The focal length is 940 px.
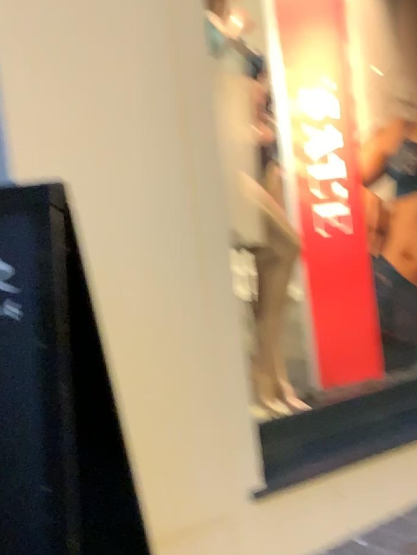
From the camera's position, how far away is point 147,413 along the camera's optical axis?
8.27 ft

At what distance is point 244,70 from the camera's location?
11.8 ft

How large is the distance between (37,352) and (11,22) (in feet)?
3.09

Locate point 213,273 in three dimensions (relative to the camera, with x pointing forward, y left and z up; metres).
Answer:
(2.66, -0.01, 0.01)

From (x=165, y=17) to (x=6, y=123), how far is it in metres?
0.58

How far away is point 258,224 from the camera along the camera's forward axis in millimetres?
3454

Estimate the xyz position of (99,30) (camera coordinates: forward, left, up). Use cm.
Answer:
(245, 28, 63)

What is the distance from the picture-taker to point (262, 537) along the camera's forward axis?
2782 mm

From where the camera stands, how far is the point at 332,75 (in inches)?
159

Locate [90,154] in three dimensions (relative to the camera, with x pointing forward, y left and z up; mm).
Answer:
(2427, 303, 316)

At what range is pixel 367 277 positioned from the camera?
13.6 ft

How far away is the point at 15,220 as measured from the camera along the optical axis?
5.89 feet

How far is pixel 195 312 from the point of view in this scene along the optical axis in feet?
8.63

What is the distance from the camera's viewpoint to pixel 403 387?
11.2ft
